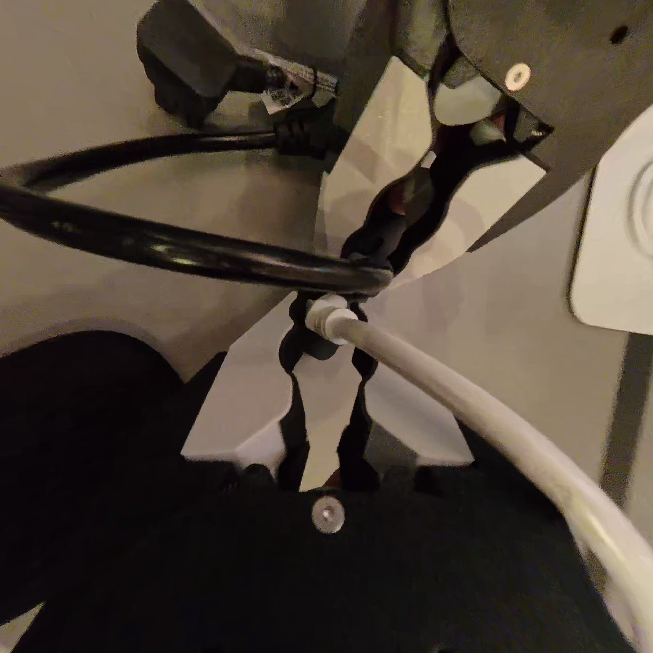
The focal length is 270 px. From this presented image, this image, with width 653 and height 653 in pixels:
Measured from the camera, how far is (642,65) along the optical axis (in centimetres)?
7.9

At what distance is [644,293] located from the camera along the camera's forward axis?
0.848 ft

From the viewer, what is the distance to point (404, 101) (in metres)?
0.094

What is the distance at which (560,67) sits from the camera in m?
0.082

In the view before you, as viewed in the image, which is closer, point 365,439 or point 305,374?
point 365,439

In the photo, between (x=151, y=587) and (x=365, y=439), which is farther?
(x=365, y=439)

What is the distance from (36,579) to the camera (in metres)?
0.148

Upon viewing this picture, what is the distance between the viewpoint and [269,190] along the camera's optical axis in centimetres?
17.3

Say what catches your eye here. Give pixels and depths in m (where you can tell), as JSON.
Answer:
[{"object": "white power strip", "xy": [622, 247], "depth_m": 0.246}, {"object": "white cord", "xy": [441, 385]}, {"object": "black cord", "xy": [159, 247]}]

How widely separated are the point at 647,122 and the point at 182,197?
0.382 m

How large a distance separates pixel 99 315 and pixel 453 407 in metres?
0.188

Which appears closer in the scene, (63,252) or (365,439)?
(365,439)

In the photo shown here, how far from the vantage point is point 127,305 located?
6.36 inches

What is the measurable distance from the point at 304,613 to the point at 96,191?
20.2 cm

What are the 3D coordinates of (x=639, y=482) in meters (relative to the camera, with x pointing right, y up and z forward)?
(0.333, -0.166, 0.291)

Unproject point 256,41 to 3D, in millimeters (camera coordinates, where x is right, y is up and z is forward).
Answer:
(-41, 167, 160)

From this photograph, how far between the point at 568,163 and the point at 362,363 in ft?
0.351

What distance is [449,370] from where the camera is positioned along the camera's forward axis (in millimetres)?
68
